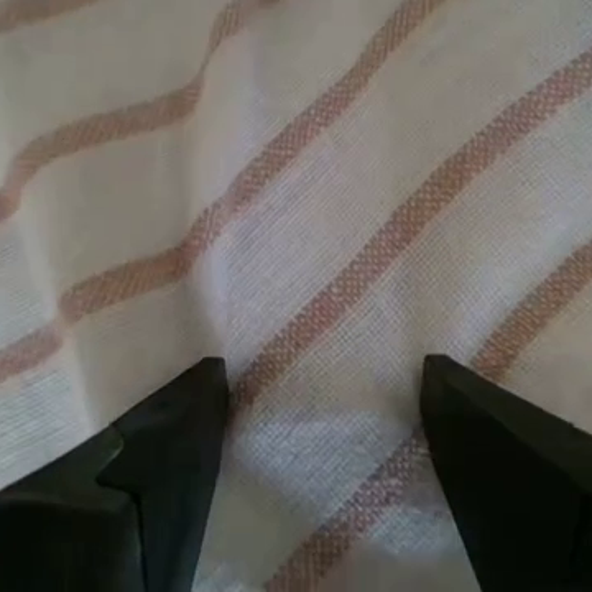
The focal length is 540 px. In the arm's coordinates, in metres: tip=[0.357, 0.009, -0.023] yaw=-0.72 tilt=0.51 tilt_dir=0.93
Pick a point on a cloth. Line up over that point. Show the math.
Cloth: at (94, 191)
Going straight down, the gripper lands at: (328, 387)
Gap right in the picture ≈ -0.050 m
Gap up in the picture ≈ 0.042 m
Picture right, in the arm's axes = (cos(yaw), sin(yaw)) = (cos(-0.72), sin(-0.72)) = (0.752, -0.659)
Picture up, in the arm's axes = (-sin(yaw), cos(yaw)) = (0.659, 0.752)
Move = gap right * picture right + gap up * picture up = -0.050 * (0.752, -0.659) + 0.042 * (0.659, 0.752) = (-0.010, 0.065) m
New position = tip + move = (0.357, 0.009) + (-0.010, 0.065) = (0.347, 0.074) m
Distance to move = sqrt((-0.010)^2 + 0.065^2) = 0.066 m
Lined up before the move (within 0.02 m)? 0.066 >= 0.02, so no
